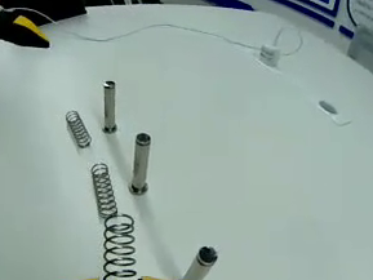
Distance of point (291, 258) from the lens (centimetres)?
21.0
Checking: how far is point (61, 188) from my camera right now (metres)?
0.220
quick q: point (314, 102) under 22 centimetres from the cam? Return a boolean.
False
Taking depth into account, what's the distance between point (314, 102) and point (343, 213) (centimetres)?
25.2
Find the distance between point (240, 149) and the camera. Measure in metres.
0.312
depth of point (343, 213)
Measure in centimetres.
26.3
